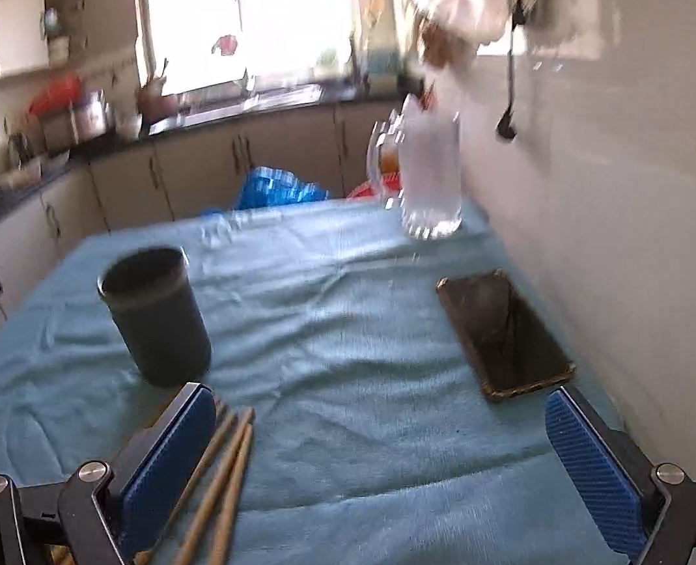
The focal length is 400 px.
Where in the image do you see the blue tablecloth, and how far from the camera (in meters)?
(356, 472), 0.235 meters

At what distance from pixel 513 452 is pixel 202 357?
0.261m

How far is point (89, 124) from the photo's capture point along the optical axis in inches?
53.70

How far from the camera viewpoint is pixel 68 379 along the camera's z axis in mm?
325

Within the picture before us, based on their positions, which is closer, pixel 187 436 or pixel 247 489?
pixel 187 436

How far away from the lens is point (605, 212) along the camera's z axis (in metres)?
0.418

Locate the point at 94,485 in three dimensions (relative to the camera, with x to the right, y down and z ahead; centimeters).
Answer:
(-5.3, 4.1, 6.2)

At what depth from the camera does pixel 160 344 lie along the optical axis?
298mm

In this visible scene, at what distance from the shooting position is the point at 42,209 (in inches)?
44.73

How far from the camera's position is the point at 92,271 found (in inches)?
20.76

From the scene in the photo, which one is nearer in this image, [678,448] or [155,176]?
[678,448]

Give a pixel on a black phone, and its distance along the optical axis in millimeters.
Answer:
[501, 335], 319 millimeters

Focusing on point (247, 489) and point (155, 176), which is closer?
point (247, 489)

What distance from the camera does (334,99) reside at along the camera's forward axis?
54.66 inches

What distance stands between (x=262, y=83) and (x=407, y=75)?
0.756 metres

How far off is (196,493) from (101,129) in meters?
1.780

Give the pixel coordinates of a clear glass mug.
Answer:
(430, 173)

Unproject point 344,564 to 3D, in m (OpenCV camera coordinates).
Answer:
(-0.005, 0.154, 0.180)

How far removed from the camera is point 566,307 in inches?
21.74

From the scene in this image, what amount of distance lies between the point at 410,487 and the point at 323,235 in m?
0.375
